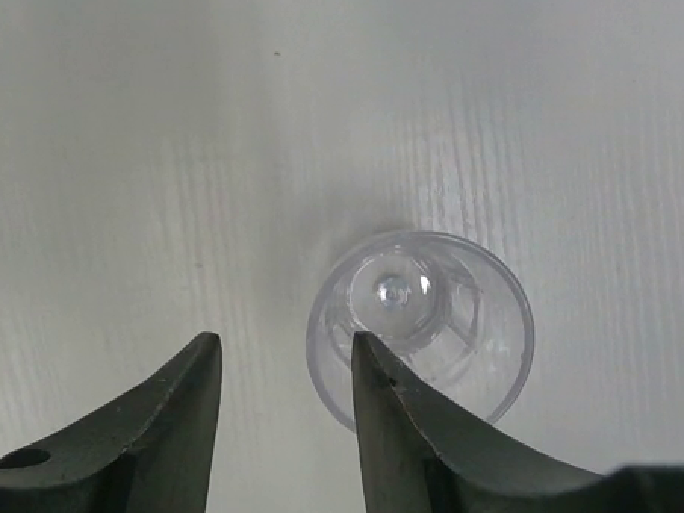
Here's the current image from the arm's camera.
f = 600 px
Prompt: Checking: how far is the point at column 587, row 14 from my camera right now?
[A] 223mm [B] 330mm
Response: [A] 223mm

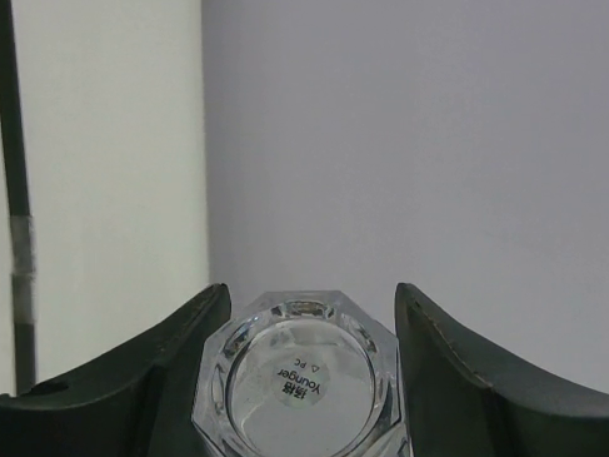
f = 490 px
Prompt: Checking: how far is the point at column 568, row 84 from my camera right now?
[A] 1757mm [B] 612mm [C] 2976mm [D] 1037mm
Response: [B] 612mm

